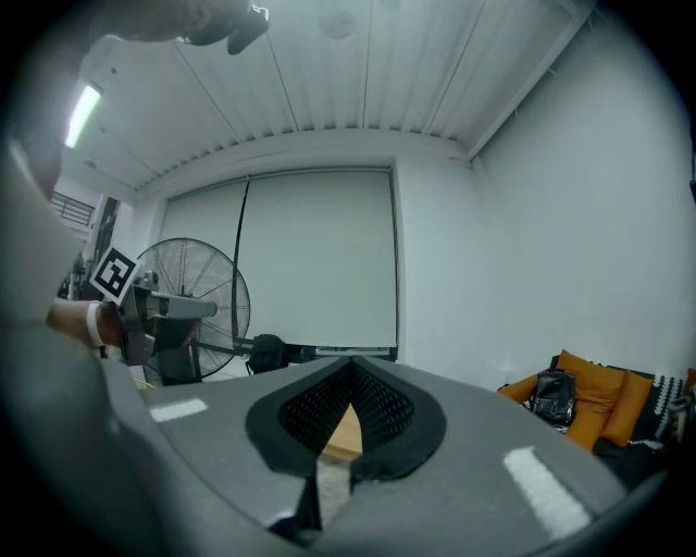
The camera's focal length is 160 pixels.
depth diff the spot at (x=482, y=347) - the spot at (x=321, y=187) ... -41 cm
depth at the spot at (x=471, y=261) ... 133 cm
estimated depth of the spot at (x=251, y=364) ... 125 cm
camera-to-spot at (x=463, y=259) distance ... 133 cm
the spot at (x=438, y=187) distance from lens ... 142 cm
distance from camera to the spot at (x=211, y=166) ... 144 cm
